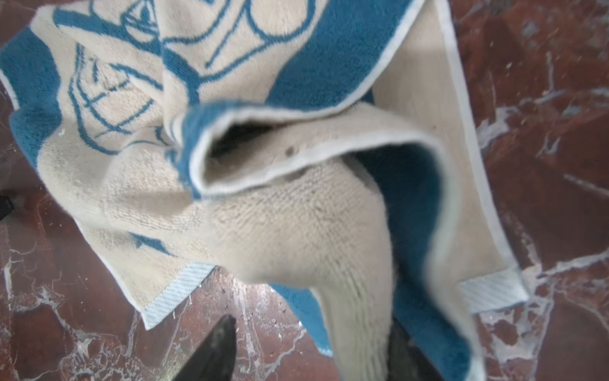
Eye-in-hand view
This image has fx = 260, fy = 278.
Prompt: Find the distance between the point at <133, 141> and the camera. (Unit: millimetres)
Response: roughly 176 millimetres

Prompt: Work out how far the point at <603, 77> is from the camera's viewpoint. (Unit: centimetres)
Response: roughly 13.6 centimetres

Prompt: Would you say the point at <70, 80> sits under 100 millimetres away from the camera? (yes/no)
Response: no

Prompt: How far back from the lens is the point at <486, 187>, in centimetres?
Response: roughly 15.3 centimetres

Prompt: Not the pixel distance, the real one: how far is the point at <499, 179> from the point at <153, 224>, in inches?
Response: roughly 8.1 inches

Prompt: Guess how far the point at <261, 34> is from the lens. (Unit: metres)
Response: roughly 0.159 metres

